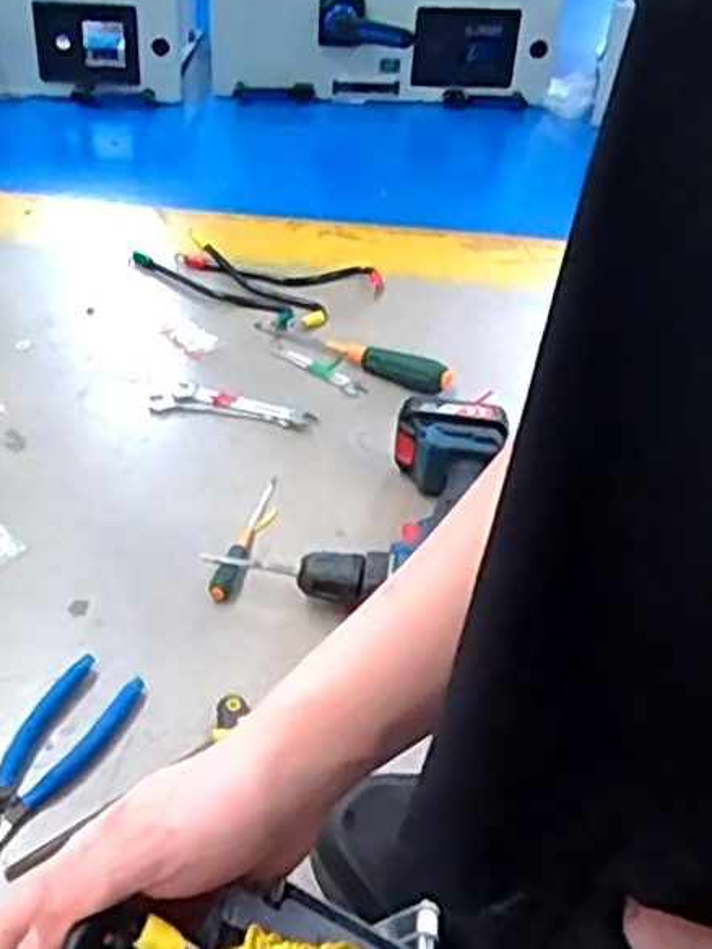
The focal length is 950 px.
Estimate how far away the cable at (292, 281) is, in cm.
113.3
